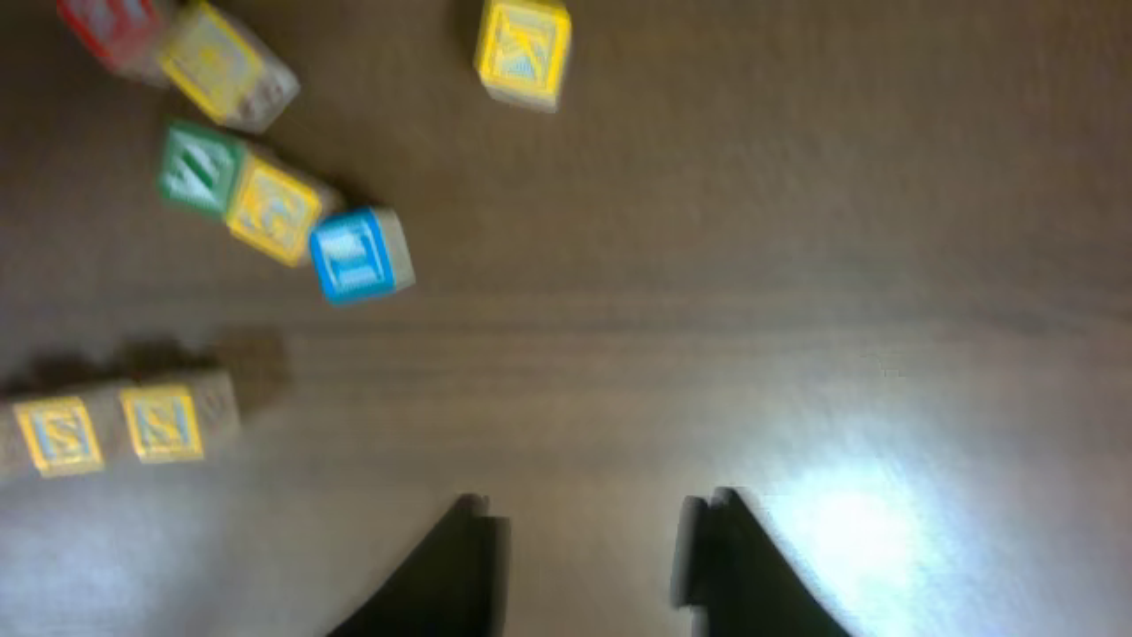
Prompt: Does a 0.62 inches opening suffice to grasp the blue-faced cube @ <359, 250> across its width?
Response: Nope

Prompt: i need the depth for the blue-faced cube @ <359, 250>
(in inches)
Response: Looks like 9.1 inches.

